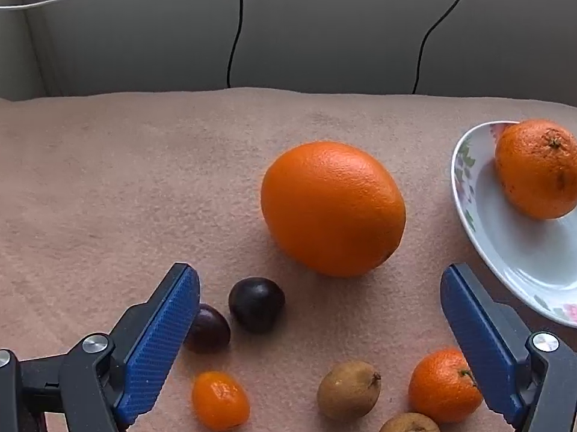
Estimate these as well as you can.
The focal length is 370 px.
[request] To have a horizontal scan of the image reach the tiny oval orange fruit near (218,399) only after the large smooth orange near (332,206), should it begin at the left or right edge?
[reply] Right
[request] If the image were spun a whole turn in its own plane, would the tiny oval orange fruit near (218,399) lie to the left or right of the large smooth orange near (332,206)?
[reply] Left
